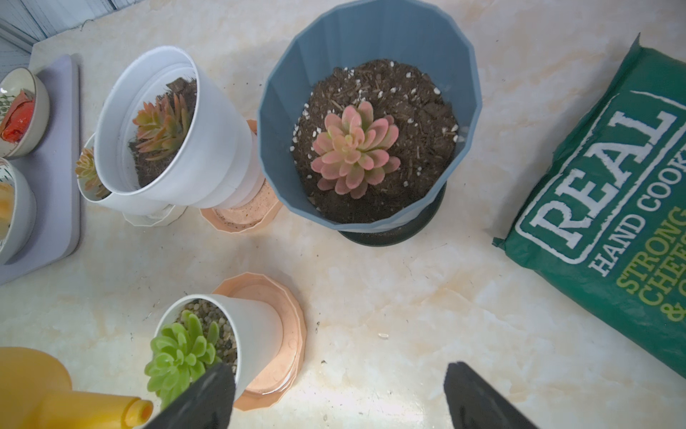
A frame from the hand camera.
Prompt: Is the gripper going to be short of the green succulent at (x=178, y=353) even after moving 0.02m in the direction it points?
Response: yes

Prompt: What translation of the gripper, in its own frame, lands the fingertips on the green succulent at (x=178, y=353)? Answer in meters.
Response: left: 0.118m, down: 0.064m, forward: 0.054m

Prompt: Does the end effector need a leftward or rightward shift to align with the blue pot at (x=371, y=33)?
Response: right

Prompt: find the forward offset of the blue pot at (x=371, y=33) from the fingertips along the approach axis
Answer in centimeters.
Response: around 13.8cm

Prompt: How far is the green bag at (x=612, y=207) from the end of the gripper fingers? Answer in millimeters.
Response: around 230mm

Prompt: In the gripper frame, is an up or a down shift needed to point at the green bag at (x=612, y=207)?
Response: up

